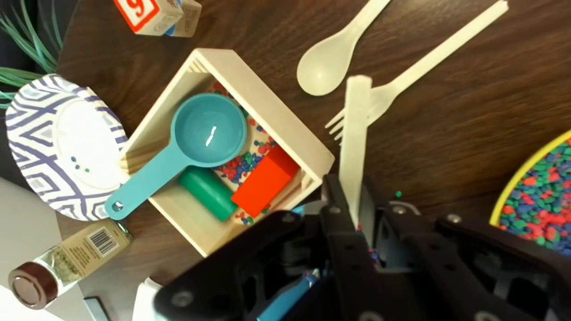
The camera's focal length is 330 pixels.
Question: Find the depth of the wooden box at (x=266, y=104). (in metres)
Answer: 0.257

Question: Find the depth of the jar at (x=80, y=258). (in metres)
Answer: 0.324

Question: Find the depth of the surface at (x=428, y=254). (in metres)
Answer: 0.094

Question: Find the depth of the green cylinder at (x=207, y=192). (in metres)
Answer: 0.305

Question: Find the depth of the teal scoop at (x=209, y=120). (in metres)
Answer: 0.281

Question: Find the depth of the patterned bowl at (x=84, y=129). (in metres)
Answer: 0.357

